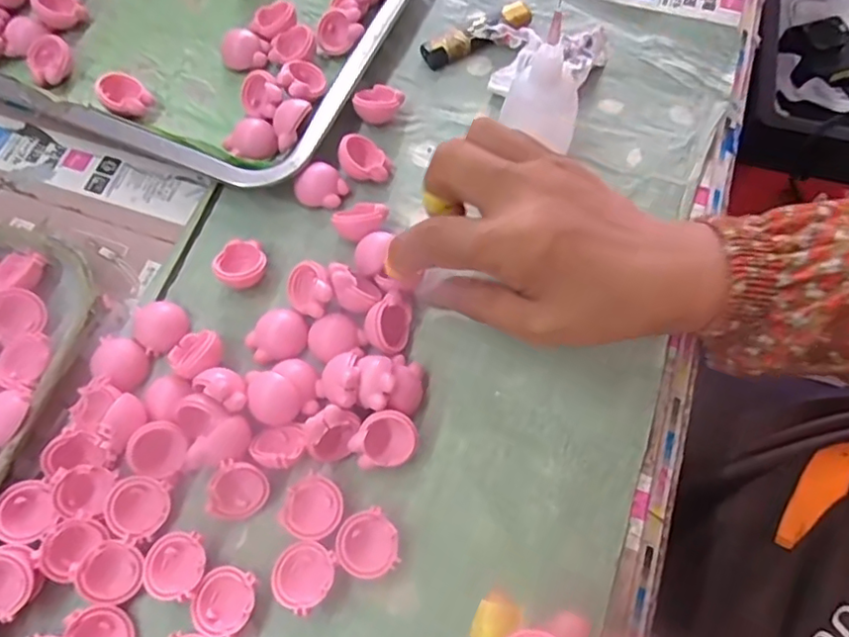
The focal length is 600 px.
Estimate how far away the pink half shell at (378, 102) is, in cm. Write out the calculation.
Edge pixels: (351, 101), (404, 101)
Actual span ≈ 3.4 cm
Span in pixels = 404 − 351 = 53 px
Distance = focal length × actual span ÷ span in pixels = 600 × 3.4 ÷ 53 = 38.5 cm
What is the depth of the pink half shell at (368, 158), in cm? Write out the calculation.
Edge pixels: (339, 163), (391, 163)
Actual span ≈ 3.3 cm
Span in pixels = 391 − 339 = 52 px
Distance = focal length × actual span ÷ span in pixels = 600 × 3.3 ÷ 52 = 38.1 cm
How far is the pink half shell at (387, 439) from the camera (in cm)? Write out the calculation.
Edge pixels: (349, 442), (417, 442)
Actual span ≈ 3.5 cm
Span in pixels = 417 − 349 = 68 px
Distance = focal length × actual span ÷ span in pixels = 600 × 3.5 ÷ 68 = 30.9 cm
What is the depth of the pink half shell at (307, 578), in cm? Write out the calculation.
Edge pixels: (302, 540), (302, 616)
Actual span ≈ 3.6 cm
Span in pixels = 616 − 540 = 76 px
Distance = focal length × actual span ÷ span in pixels = 600 × 3.6 ÷ 76 = 28.4 cm
